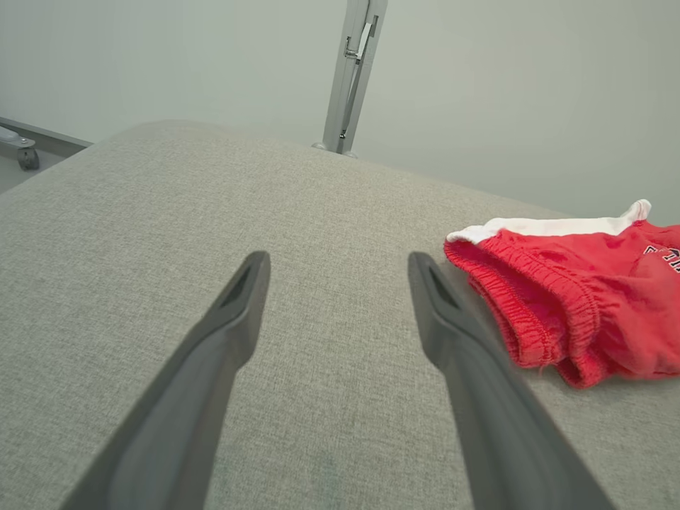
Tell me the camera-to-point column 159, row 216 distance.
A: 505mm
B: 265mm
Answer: B
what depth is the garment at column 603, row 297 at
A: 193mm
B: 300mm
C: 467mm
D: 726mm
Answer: A
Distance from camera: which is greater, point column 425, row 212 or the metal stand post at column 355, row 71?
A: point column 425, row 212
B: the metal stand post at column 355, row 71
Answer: B
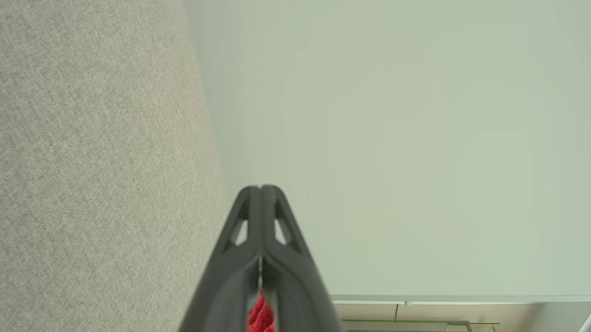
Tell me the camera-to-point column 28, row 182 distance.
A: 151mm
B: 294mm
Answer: A
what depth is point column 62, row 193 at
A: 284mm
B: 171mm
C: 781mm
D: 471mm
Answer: B
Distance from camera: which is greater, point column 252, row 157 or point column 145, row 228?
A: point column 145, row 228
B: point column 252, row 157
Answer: B
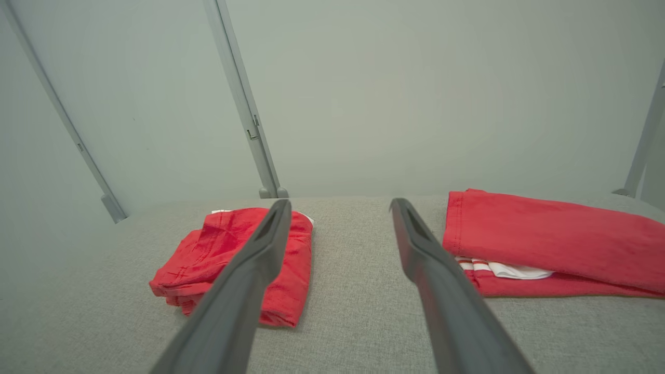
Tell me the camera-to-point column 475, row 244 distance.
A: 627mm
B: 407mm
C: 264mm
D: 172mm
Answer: C
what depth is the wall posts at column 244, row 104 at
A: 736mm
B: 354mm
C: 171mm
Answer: A
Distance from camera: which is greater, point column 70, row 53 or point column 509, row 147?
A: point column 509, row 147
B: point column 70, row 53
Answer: B
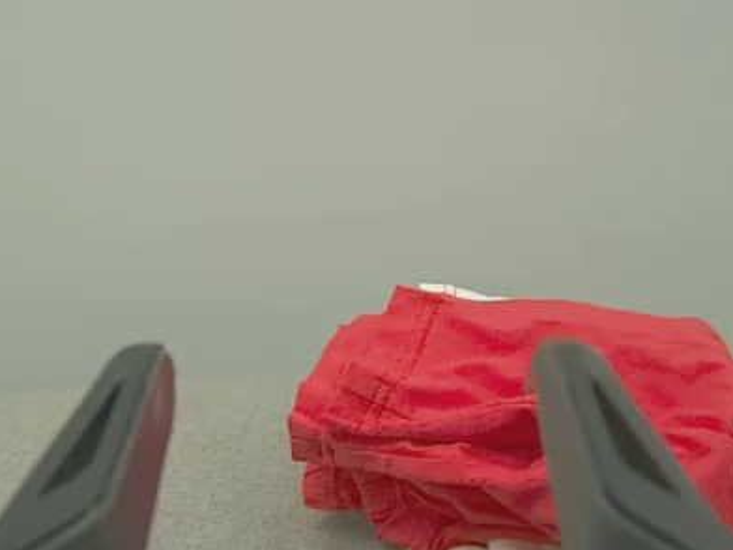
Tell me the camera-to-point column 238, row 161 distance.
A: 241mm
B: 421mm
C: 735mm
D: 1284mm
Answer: C
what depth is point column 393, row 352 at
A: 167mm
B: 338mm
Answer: B
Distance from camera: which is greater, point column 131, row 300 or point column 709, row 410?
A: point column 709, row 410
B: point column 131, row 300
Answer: B
